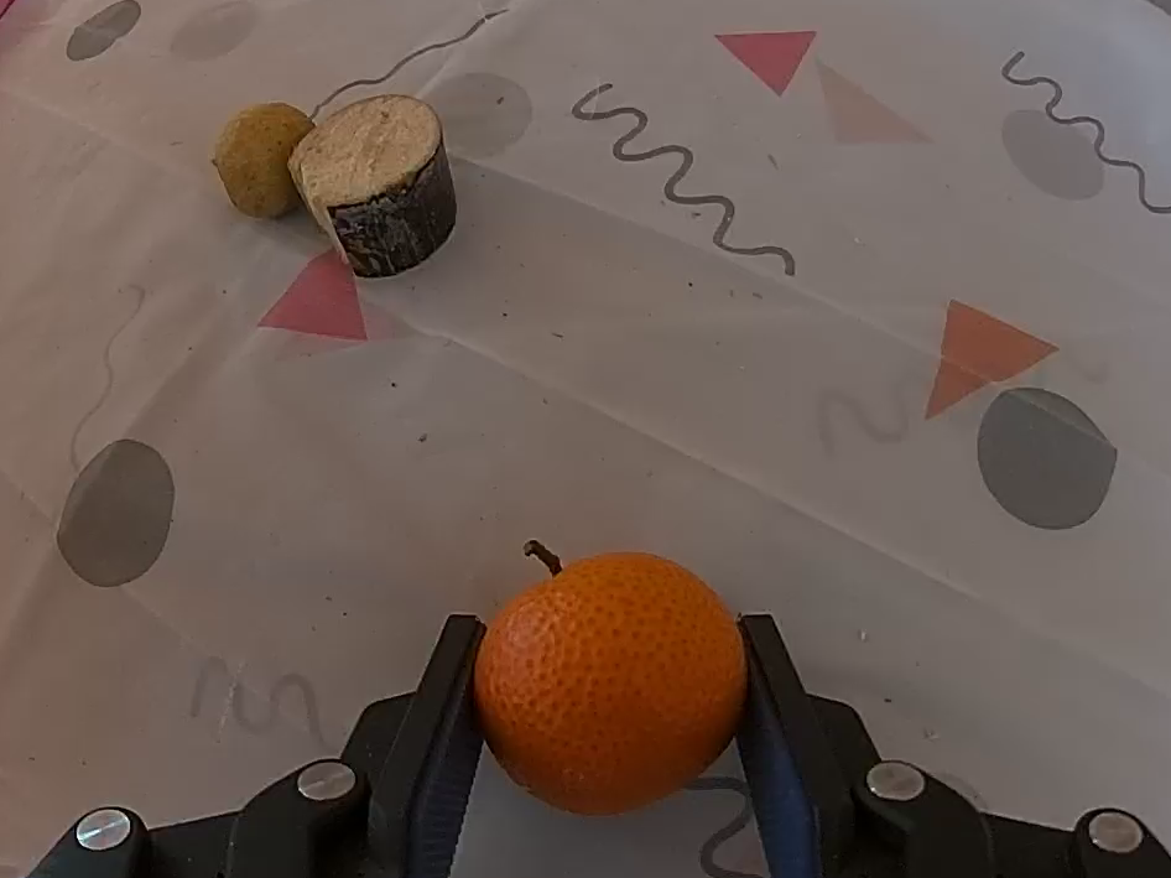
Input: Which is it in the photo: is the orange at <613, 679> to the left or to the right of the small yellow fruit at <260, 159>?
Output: Right.
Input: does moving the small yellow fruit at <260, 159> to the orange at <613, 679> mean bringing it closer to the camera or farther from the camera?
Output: Closer.
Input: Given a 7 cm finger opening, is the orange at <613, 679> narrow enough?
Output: Yes.
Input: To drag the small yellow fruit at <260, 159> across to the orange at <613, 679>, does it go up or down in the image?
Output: Down.
